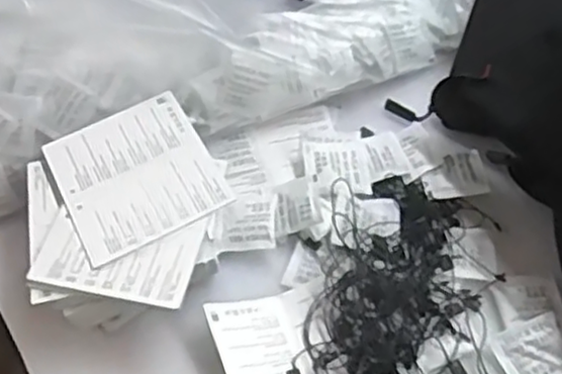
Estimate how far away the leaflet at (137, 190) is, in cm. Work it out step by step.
Opposite edges: (66, 209), (204, 144)
True span ≈ 9.3 cm
Apparent span = √((204 − 66)² + (209 − 144)²) = 153 px
Focal length ≈ 740 px
Distance from the camera = focal length × true span ÷ apparent span = 740 × 9.3 ÷ 153 = 45.0 cm
